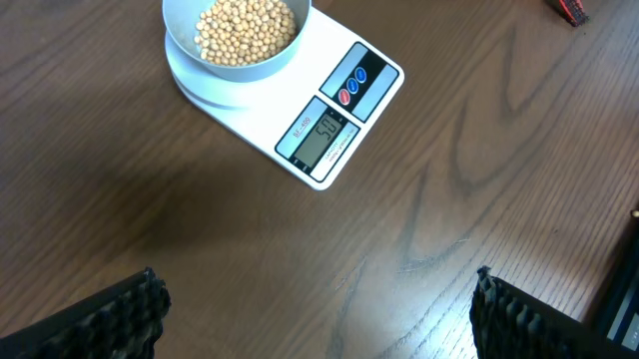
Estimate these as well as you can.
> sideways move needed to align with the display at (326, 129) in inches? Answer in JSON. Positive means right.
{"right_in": 0.2}
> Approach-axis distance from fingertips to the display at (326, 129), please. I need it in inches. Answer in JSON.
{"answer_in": 8.9}
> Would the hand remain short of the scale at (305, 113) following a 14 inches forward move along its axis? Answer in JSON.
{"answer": false}
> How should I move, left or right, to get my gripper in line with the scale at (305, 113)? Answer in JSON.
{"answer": "left"}
